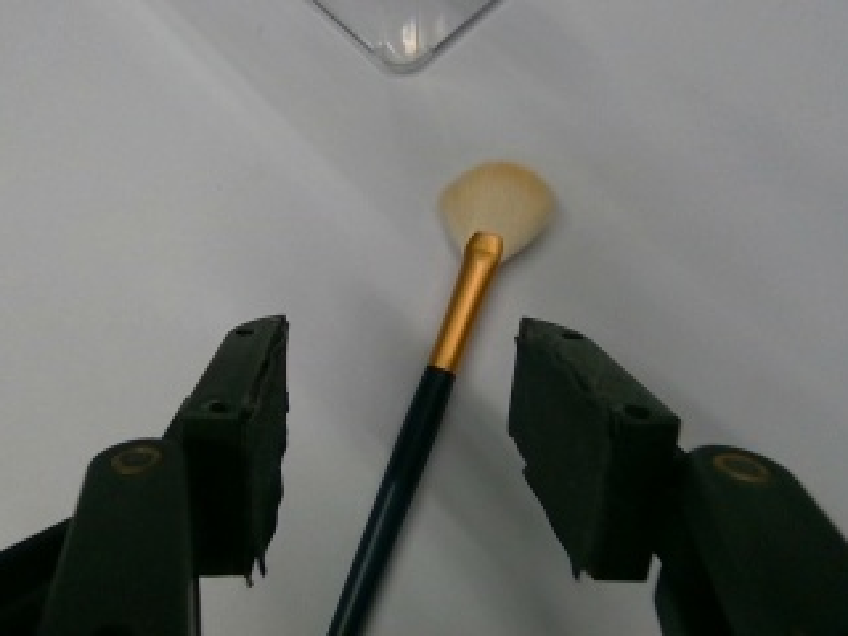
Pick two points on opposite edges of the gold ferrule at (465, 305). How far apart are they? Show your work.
Actual size ≈ 3.5 cm
Endpoints: (444, 369), (489, 234)
Size in pixels = √((489 - 444)² + (369 - 234)²) = 142 px
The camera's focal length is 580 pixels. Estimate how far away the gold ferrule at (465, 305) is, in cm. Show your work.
Depth = focal length · actual size / size in pixels = 580 · 3.5 / 142 = 14.3 cm
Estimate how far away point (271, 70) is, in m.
0.168
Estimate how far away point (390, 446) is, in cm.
13.7
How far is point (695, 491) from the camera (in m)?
0.063
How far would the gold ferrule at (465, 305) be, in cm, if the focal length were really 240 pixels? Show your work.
Depth = focal length · actual size / size in pixels = 240 · 3.5 / 142 = 5.9 cm
